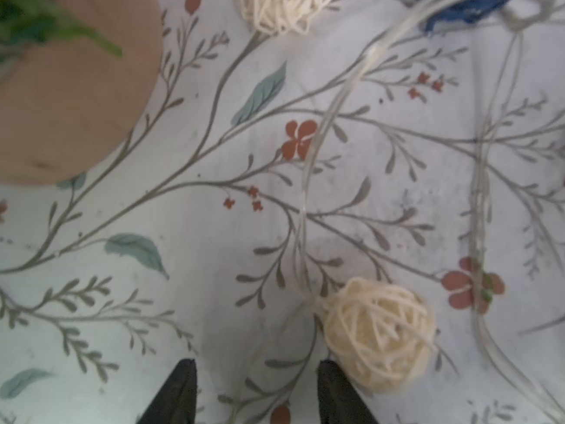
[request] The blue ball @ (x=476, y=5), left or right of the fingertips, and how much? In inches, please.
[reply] Right 2.9 in.
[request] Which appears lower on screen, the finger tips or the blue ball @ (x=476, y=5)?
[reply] The finger tips.
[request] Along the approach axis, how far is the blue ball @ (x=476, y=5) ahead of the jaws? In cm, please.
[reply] 5.7 cm.
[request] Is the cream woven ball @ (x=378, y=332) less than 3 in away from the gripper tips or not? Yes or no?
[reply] Yes.
